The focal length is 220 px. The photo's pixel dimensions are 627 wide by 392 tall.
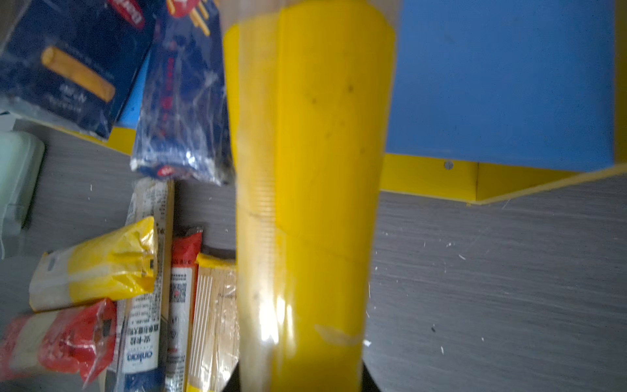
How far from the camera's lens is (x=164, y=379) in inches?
10.09

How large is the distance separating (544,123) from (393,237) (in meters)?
0.168

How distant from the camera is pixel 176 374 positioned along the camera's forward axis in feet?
0.902

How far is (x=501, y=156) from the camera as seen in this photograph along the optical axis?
0.131 m

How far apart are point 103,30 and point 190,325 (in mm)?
299

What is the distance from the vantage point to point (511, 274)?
0.239m

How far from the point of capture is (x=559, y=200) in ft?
0.784

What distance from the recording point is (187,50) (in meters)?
0.138

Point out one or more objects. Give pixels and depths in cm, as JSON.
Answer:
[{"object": "narrow Barilla box", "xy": [182, 101], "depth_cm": 13.4}]

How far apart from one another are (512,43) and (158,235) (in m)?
0.379

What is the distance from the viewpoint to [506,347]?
230mm

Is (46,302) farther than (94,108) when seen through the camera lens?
Yes

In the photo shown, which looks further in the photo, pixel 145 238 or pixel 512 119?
pixel 145 238

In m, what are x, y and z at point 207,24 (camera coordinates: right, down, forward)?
(-0.059, -0.105, 0.141)

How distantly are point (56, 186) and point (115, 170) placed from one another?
133 millimetres

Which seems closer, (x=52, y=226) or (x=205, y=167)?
(x=205, y=167)

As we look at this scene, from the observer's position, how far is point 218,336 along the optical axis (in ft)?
0.885

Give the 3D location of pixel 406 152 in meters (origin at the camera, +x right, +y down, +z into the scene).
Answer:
(0.071, -0.028, 0.147)
